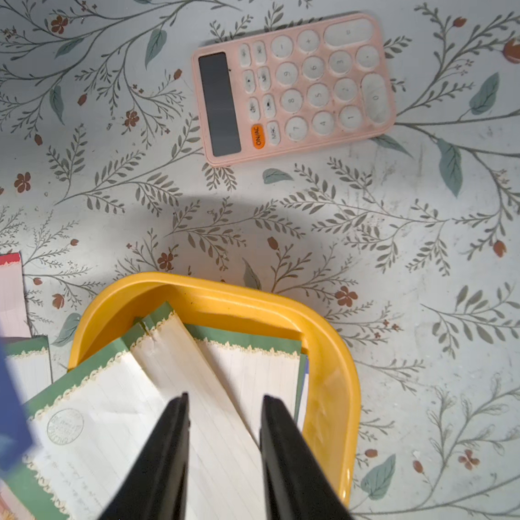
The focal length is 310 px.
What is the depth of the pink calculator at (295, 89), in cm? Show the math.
Physical size ≈ 14.0 cm
Opposite edges: (199, 110), (387, 70)
Size in the image = √((387 − 199)² + (110 − 70)²) = 192 px
Depth = focal length × physical size / size in the image = 310 × 14.0 / 192 = 22.6 cm
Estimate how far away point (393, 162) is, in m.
0.23
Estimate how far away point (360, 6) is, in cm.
23.7
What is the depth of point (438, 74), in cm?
22.7
